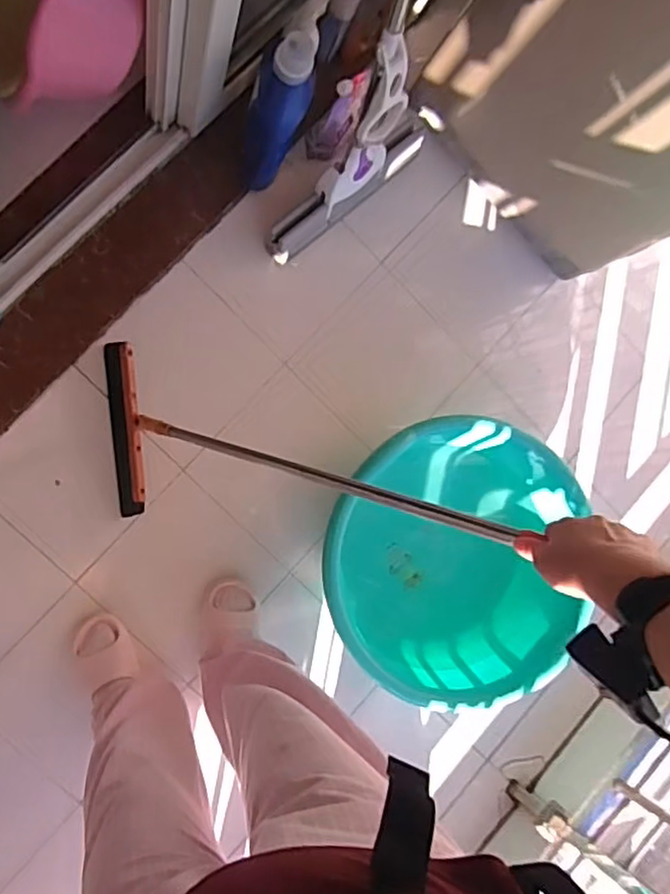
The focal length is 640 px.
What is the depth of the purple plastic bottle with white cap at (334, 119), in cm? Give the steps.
Edge pixels: (370, 66), (314, 161)
Real span: about 20.3 cm
Span in the image = sqrt((370 - 314)^2 + (161 - 66)^2) = 110 px
Depth = focal length * real span / span in the image = 640 * 20.3 / 110 = 118.1 cm
